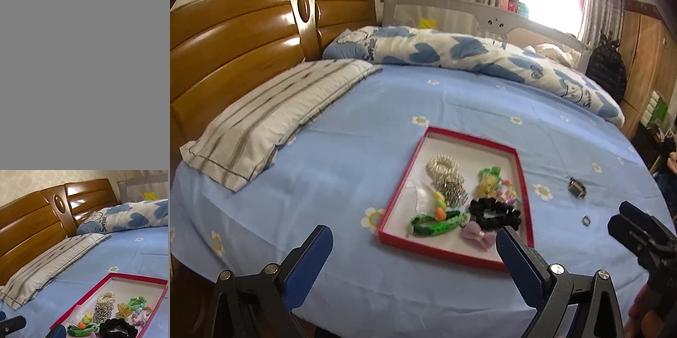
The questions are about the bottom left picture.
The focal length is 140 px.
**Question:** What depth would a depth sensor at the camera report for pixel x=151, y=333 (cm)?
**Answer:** 23 centimetres

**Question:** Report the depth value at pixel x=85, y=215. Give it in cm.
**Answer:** 143 centimetres

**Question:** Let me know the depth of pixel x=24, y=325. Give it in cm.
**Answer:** 17 centimetres

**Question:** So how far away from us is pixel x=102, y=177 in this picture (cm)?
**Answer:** 173 centimetres

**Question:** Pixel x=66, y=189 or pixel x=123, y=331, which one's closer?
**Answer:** pixel x=123, y=331

